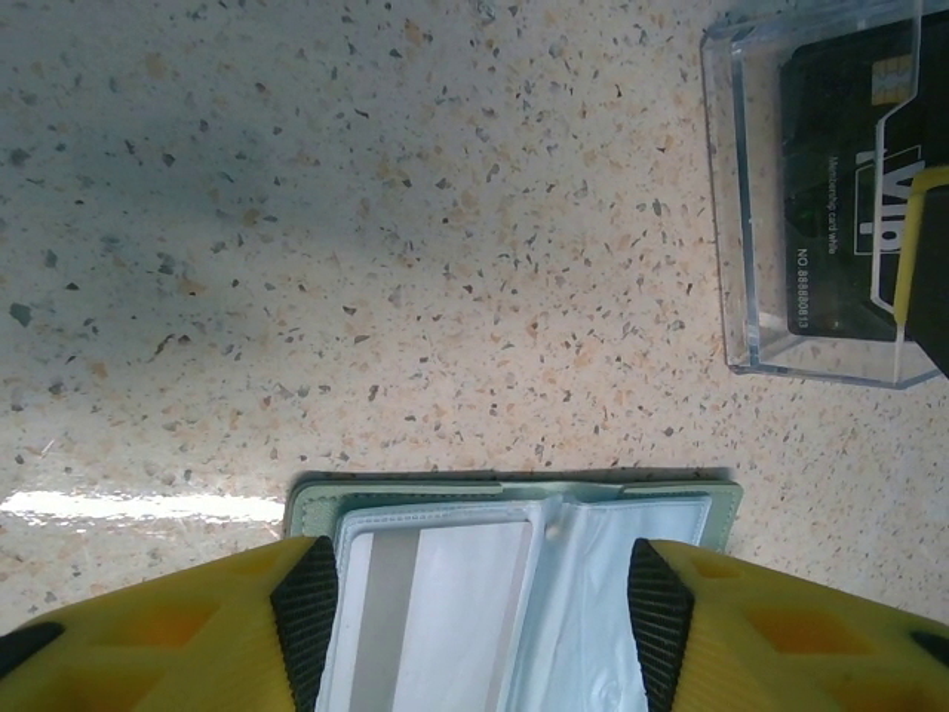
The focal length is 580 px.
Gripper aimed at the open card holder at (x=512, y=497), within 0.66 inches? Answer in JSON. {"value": false}
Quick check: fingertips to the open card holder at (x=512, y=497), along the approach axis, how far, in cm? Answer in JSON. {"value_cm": 6.4}
